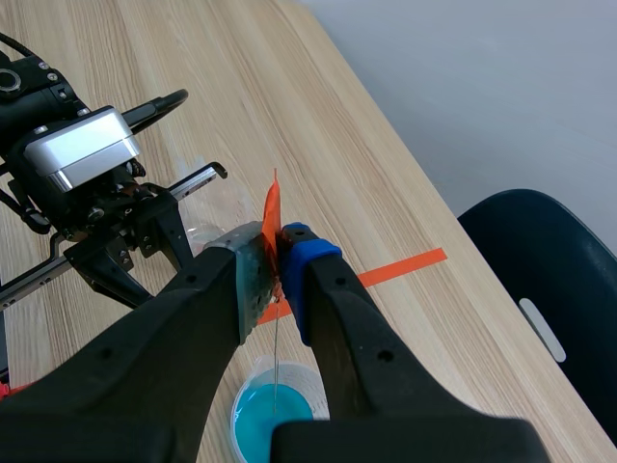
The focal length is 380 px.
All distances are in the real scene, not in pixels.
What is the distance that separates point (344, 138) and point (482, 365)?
0.400 meters

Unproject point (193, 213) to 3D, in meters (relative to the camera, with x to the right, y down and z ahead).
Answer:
(-0.156, -0.020, 0.487)

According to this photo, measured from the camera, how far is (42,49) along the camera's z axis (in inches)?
22.25

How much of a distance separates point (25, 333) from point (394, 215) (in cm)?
47.5

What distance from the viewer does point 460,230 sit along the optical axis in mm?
596

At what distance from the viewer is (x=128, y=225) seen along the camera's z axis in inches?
9.19

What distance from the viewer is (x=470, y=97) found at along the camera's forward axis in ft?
3.088

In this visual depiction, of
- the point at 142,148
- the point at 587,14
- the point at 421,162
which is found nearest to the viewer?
the point at 142,148

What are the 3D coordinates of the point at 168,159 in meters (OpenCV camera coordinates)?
(-0.202, -0.097, 0.522)

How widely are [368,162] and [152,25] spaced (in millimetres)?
456

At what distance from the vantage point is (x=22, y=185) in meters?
0.220

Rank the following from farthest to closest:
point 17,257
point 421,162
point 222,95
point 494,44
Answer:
point 421,162 → point 494,44 → point 222,95 → point 17,257

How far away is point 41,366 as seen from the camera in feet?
1.167

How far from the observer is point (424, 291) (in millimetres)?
518

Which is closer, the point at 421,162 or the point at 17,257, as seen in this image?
the point at 17,257

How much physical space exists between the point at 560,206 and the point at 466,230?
0.477 ft

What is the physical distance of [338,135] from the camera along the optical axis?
0.640 metres

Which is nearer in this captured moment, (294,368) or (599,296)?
(294,368)

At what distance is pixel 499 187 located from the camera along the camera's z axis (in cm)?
115.2

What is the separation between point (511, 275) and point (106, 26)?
2.628 ft

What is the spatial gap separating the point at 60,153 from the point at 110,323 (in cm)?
28.3

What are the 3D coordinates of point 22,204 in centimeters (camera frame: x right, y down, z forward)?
(-17.7, -1.6, 22.7)

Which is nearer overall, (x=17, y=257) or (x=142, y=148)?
(x=17, y=257)
